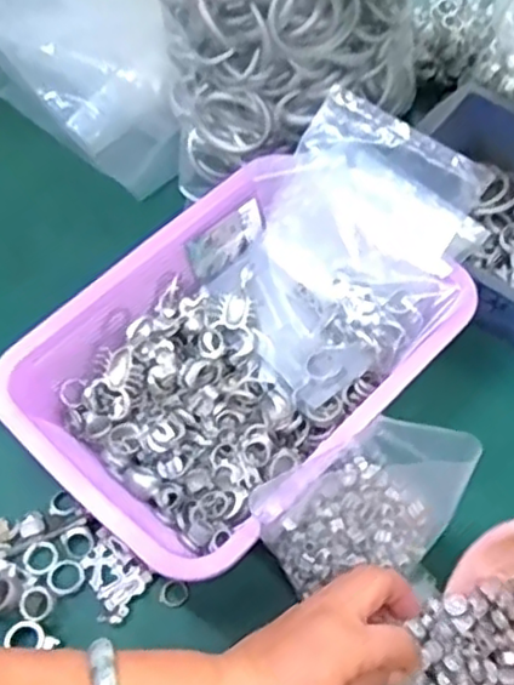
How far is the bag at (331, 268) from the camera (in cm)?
59.4
